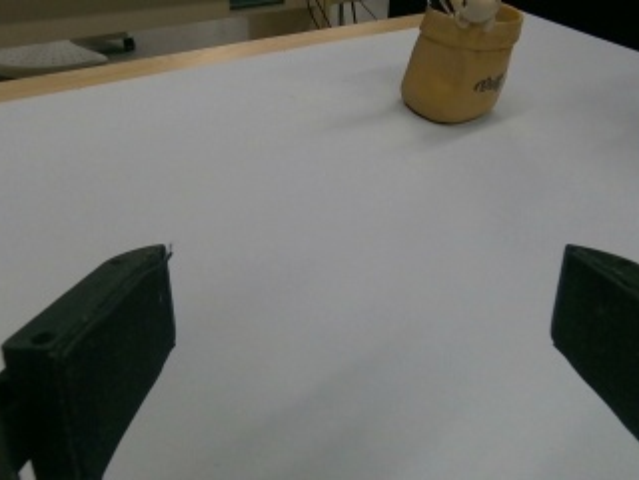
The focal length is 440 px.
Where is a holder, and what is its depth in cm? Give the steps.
Pixel: (458, 67)
Edges: (415, 45), (507, 74)
Size in the image = √((507 - 415)² + (74 - 45)²) = 96 px
Actual size ≈ 7.6 cm
Distance from the camera = focal length · actual size / size in the image = 440 · 7.6 / 96 = 34.8 cm
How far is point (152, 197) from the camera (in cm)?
26.4
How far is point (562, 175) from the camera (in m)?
0.31
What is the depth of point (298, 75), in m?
0.41
